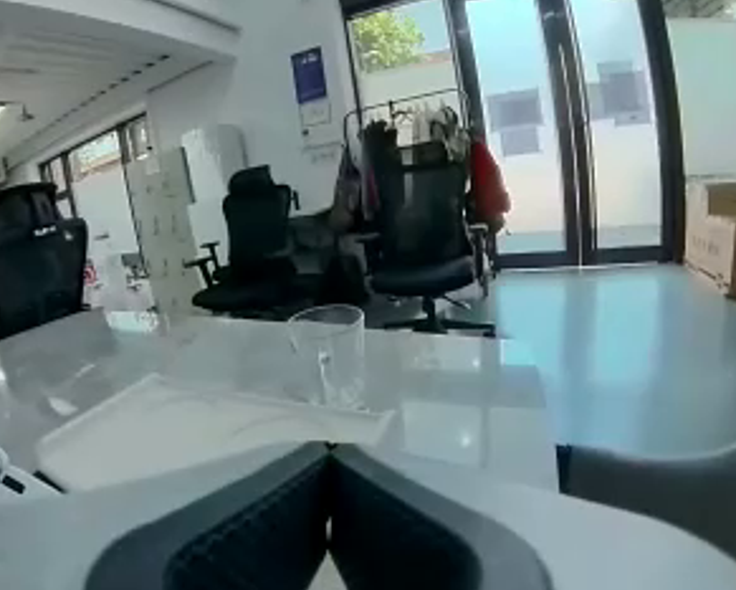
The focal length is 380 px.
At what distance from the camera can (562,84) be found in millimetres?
2517

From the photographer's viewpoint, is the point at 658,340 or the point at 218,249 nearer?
the point at 658,340

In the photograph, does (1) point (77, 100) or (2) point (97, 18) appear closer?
(2) point (97, 18)

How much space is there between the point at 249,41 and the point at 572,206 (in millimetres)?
3129

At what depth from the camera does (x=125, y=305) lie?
3717 mm

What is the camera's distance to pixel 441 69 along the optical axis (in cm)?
273.8

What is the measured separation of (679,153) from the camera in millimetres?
2350

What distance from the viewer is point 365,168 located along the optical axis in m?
2.78

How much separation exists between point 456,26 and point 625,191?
184.1cm

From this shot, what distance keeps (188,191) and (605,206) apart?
3528mm

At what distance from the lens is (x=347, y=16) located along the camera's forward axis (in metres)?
2.77

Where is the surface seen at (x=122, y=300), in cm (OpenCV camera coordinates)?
(-268.2, 9.4, 373.6)

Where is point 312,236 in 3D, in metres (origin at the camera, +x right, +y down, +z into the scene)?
(-0.430, -0.450, 2.915)

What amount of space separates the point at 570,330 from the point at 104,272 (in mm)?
4512

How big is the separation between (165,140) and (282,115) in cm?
151.1

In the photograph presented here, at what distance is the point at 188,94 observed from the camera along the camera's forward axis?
3315mm

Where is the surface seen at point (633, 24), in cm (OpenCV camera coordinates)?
(204.4, -196.9, 217.6)

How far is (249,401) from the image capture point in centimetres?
29.4

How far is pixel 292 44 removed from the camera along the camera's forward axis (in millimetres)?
2828

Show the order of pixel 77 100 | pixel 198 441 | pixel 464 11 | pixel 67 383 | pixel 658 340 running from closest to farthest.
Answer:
pixel 198 441
pixel 67 383
pixel 658 340
pixel 464 11
pixel 77 100

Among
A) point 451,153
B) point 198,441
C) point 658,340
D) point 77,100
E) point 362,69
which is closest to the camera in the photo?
point 198,441

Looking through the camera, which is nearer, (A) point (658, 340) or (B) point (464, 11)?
(A) point (658, 340)

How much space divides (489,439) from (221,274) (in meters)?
2.38
